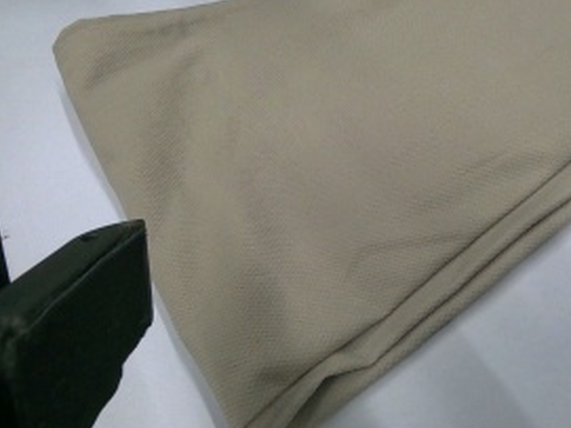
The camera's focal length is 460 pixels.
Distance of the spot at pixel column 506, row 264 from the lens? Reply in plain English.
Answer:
Maybe 5.3 inches.
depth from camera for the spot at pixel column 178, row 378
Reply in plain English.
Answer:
It's 5.5 inches away.
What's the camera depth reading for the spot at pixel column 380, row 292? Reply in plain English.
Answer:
I'd estimate 5.3 inches.
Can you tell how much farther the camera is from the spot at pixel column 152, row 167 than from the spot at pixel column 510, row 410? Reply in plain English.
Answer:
The gap is 2.2 inches.
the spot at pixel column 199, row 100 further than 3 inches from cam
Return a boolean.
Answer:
True
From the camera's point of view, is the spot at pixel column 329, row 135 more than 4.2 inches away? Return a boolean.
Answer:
True
